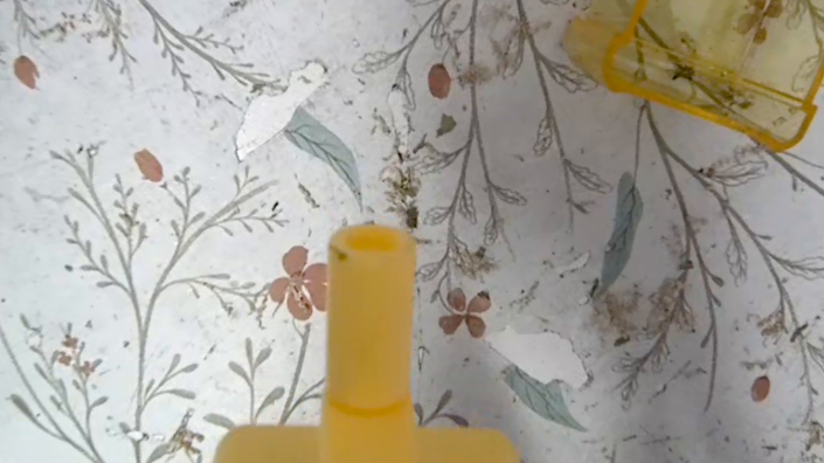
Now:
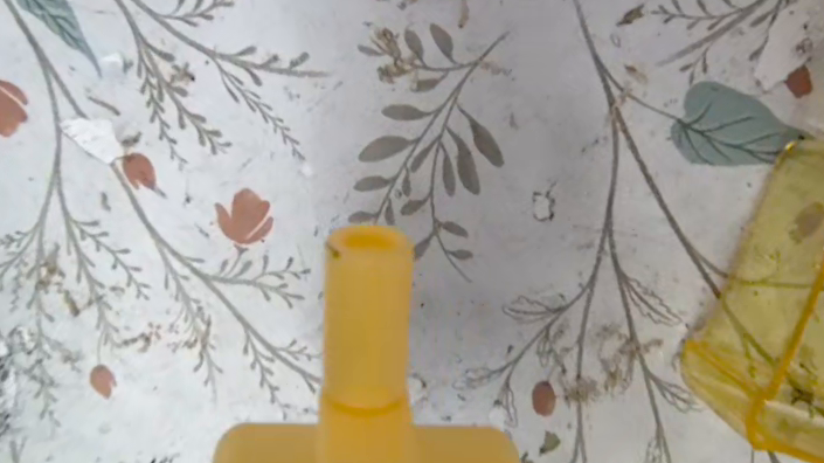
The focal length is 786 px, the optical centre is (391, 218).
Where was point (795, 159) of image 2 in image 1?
out of view
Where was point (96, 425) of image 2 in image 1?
[25, 114]
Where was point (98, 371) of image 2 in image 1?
[21, 62]
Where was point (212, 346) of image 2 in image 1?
[123, 35]
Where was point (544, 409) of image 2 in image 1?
[439, 92]
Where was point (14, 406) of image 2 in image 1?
out of view
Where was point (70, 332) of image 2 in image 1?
out of view
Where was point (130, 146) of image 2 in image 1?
out of view
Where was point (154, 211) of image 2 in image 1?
out of view
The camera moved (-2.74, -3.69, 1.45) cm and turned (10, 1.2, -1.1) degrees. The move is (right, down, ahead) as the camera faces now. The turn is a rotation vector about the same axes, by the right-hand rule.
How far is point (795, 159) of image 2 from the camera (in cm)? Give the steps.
In image 1: out of view, so can't triangulate
Estimated depth ≈ 17.3 cm
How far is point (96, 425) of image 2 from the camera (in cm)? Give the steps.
In image 1: (25, 114)
Lens distortion: small, but non-square pixels can throw off triangulation
Estimated depth ≈ 18.3 cm
